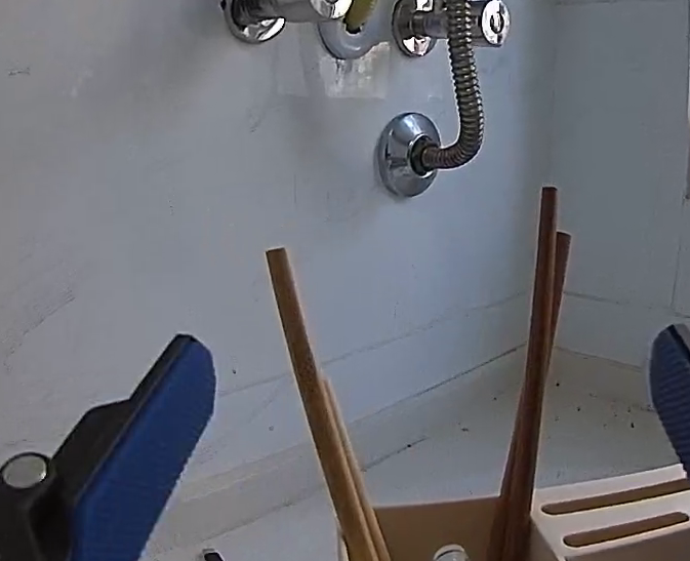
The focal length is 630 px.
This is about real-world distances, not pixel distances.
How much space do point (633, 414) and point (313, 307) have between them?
340mm

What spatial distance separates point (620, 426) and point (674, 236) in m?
0.187

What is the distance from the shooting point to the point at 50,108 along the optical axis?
293 mm

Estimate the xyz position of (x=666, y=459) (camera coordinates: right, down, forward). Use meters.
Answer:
(0.265, 0.163, 0.473)

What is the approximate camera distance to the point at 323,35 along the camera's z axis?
394mm

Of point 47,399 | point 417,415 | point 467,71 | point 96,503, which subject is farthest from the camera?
point 417,415

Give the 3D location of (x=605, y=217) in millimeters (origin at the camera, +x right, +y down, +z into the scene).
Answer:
(258, -58, 587)

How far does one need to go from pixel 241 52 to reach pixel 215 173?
75 mm

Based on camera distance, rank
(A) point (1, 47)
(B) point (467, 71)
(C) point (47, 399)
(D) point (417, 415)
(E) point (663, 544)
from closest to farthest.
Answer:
(E) point (663, 544) → (A) point (1, 47) → (C) point (47, 399) → (B) point (467, 71) → (D) point (417, 415)

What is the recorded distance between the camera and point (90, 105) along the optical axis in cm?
30.7

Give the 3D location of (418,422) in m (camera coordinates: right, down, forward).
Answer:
(0.062, 0.125, 0.543)

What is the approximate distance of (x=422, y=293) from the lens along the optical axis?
1.728ft

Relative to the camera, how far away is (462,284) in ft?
1.845

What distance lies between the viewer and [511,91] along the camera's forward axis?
55.2cm

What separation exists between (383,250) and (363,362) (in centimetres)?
8.9

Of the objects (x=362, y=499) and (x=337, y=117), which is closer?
(x=362, y=499)

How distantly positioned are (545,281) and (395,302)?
12.85 inches

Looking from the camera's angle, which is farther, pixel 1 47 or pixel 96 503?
pixel 1 47

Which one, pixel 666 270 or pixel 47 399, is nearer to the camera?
pixel 47 399

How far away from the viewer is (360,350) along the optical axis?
1.600ft

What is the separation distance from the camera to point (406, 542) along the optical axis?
0.182 meters

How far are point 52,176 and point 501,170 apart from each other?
0.402m

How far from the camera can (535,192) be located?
0.615 m
